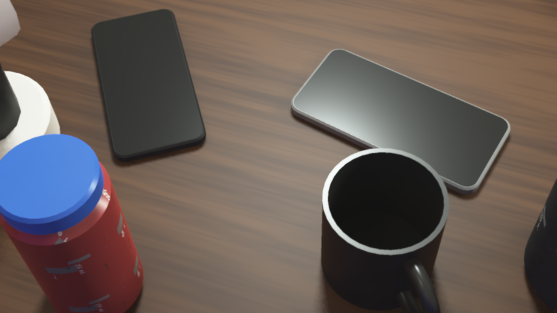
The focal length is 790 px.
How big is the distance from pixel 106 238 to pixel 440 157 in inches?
9.82

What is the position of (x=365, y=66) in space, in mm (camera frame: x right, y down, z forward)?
(68, -71, 615)

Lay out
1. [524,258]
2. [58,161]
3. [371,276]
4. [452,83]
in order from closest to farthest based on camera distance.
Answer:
[58,161]
[371,276]
[524,258]
[452,83]

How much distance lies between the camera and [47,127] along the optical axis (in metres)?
0.561

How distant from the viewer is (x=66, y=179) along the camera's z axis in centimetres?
41.4

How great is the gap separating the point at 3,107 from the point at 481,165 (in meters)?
0.335

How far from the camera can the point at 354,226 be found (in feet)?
1.759

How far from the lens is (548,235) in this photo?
0.463 meters

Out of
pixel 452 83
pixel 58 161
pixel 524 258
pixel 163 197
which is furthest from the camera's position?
pixel 452 83

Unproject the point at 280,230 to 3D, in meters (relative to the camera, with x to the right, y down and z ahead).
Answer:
(0.002, 0.051, 0.541)

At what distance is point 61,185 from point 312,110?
23.3 centimetres

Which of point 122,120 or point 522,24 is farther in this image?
point 522,24

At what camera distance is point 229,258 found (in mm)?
530

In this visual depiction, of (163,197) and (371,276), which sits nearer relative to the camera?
(371,276)

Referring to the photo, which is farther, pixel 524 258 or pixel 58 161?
pixel 524 258

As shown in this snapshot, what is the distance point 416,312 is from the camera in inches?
18.76

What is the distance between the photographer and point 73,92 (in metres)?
0.620

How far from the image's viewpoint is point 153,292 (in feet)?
1.696

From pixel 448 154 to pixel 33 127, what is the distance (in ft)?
0.971

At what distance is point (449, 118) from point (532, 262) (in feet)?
0.435

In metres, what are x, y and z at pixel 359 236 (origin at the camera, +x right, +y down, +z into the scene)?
(0.054, 0.054, 0.532)

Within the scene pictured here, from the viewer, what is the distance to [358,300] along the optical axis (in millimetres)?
500

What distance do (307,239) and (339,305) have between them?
0.173ft
